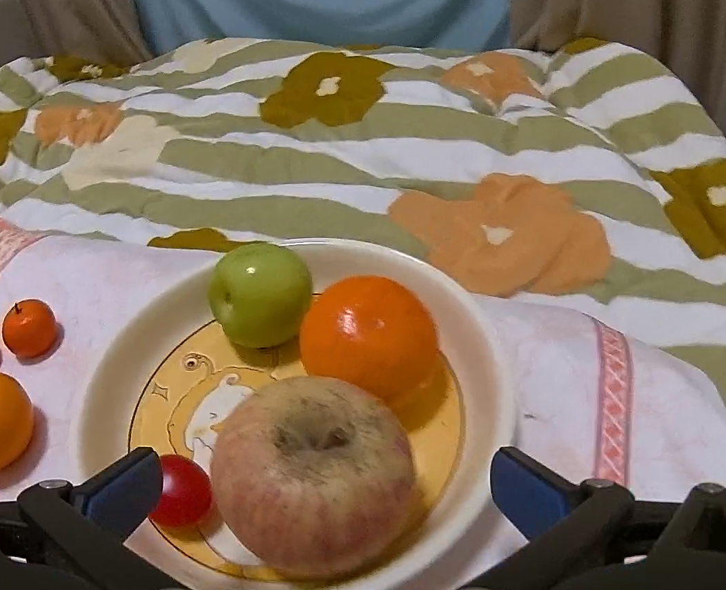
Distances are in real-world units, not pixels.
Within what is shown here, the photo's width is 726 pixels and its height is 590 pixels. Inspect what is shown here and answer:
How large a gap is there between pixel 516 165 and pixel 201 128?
0.56 metres

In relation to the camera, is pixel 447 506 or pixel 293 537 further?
pixel 447 506

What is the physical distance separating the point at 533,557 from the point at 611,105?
96.5cm

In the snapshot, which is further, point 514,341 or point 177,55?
point 177,55

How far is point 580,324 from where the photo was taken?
28.2 centimetres

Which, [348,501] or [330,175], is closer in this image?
[348,501]

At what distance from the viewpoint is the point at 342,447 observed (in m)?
0.16

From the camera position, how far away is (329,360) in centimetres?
21.6

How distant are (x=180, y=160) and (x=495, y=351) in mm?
734

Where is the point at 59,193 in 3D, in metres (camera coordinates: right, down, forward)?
(-0.563, -0.201, 0.835)

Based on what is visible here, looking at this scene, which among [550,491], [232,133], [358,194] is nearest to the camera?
[550,491]

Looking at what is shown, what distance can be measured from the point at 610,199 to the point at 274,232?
0.45m

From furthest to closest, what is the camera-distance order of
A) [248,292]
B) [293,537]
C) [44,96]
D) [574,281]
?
[44,96], [574,281], [248,292], [293,537]

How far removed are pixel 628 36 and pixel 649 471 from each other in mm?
1093

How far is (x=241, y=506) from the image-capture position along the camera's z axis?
0.489ft

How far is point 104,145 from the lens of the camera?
3.002 feet

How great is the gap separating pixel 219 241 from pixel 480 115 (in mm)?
434

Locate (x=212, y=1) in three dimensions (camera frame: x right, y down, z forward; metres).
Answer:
(-0.444, -0.921, 1.365)

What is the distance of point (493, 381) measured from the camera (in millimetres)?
215

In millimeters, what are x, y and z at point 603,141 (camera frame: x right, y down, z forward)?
(364, -235, 693)

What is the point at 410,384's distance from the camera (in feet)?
0.70

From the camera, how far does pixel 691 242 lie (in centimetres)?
57.9

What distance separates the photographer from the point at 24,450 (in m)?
0.23
